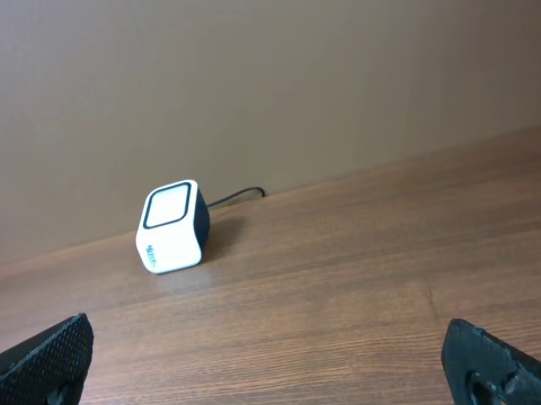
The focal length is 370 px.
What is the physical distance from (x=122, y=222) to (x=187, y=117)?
0.26 metres

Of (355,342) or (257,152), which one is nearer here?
(355,342)

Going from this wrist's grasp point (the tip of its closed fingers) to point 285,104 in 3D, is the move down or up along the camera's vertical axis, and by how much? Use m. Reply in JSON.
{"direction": "up", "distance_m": 0.189}

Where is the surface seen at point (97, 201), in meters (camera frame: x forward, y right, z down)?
(0.683, -0.326, -0.001)

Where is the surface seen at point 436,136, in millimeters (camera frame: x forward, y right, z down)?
(579, 263, -104)

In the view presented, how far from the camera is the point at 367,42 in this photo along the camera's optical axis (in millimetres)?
521

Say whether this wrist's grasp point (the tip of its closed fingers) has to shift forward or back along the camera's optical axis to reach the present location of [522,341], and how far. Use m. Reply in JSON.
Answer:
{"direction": "forward", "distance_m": 0.172}

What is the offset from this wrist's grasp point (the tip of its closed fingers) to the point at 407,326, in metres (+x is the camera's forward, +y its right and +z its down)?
(0.217, 0.118, 0.072)

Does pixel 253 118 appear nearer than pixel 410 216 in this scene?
No

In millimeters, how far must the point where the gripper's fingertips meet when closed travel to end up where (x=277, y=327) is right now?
278

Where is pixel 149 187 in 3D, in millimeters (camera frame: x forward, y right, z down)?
(661, -220, -28)

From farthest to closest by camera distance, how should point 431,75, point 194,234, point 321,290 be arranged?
1. point 431,75
2. point 194,234
3. point 321,290

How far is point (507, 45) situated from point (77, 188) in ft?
2.42

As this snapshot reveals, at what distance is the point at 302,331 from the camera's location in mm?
345

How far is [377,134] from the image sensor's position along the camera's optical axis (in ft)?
1.92

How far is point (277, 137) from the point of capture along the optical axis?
0.60 meters

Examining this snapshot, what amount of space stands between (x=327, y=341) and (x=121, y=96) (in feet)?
1.61

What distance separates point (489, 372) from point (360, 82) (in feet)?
1.73

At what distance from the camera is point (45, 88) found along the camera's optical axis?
58.7 cm

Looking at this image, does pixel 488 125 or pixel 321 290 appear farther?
pixel 488 125

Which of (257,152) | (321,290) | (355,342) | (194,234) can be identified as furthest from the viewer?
(257,152)

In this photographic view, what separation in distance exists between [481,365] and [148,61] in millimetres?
588

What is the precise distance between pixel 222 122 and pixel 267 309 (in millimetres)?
329

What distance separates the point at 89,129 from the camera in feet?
2.02

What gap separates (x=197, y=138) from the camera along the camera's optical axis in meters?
0.61

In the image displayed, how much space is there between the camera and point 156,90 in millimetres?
577

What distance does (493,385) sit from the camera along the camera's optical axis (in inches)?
2.93
